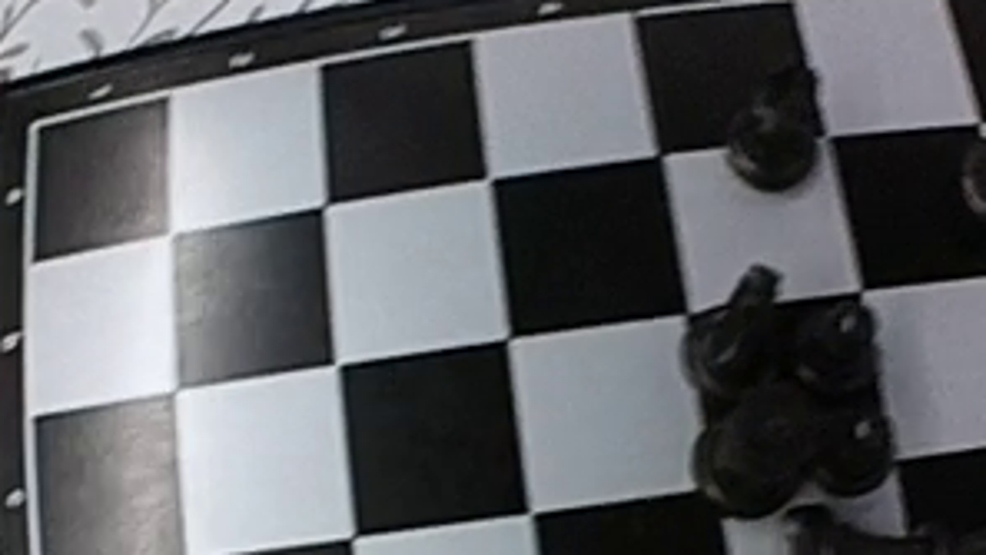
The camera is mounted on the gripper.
> how wide would u say the pawn at (775, 147) is
Report lengths in metres. Tell me briefly.
About 0.016 m.
> Work out how far the black-and-grey chessboard is from the camera's viewpoint. Report lengths in metres. Tell me briefly.
0.204 m.
